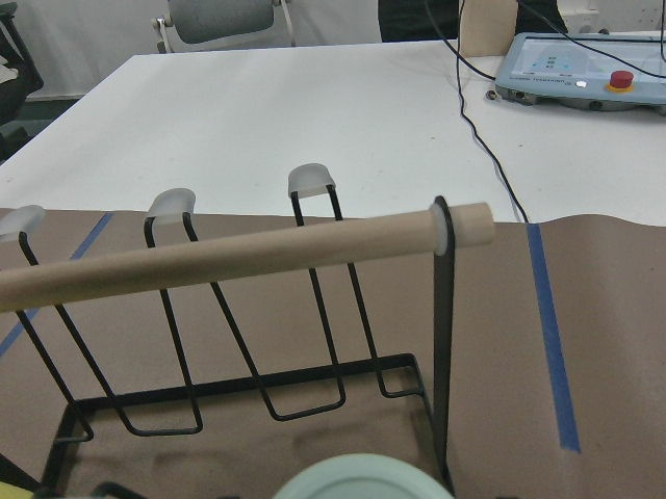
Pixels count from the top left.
wooden bar pixel	[238, 260]
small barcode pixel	not in the image
pixel [67, 379] camera depth	34.1 cm
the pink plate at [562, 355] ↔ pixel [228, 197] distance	not in the image
